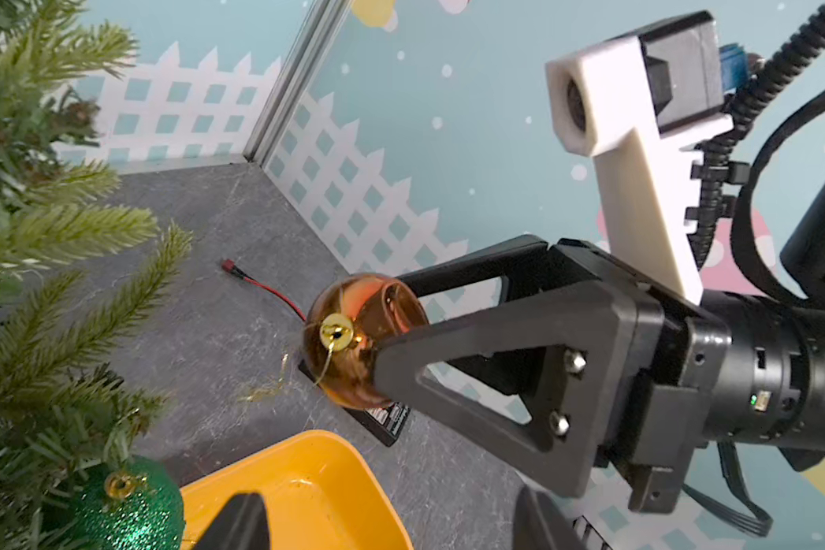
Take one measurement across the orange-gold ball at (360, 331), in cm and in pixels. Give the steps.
Actual size ≈ 4.5 cm
Edges: (330, 398), (386, 276)
Apparent size = √((386 − 330)² + (398 − 276)²) = 134 px
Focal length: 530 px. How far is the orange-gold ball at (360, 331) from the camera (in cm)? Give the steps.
Depth = focal length × actual size ÷ apparent size = 530 × 4.5 ÷ 134 = 17.8 cm
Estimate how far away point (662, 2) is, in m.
0.568
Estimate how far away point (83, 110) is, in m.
0.128
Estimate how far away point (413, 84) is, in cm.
74.5
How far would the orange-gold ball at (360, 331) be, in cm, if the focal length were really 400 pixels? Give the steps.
Depth = focal length × actual size ÷ apparent size = 400 × 4.5 ÷ 134 = 13.4 cm
